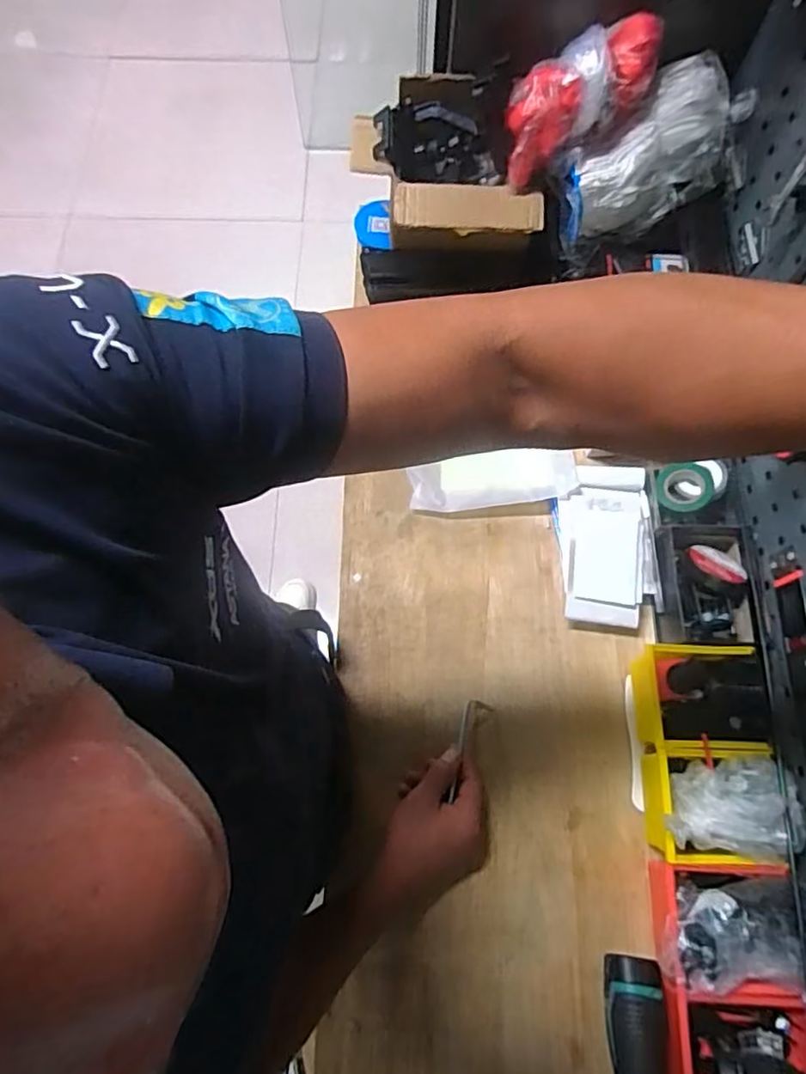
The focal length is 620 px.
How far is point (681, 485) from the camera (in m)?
0.72
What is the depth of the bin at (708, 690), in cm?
66.9
